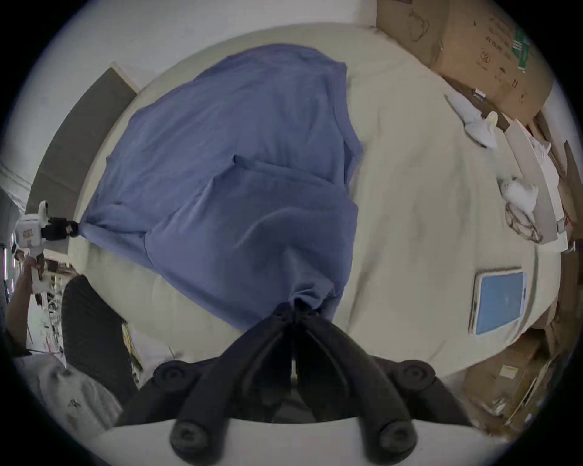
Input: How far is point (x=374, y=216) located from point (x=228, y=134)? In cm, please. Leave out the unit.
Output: 19.2
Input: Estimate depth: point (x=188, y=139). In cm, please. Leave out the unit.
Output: 18.6
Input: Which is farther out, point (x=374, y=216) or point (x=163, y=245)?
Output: point (x=163, y=245)
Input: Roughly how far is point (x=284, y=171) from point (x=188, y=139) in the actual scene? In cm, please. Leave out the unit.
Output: 15.1
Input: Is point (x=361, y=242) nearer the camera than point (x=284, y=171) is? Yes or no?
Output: yes
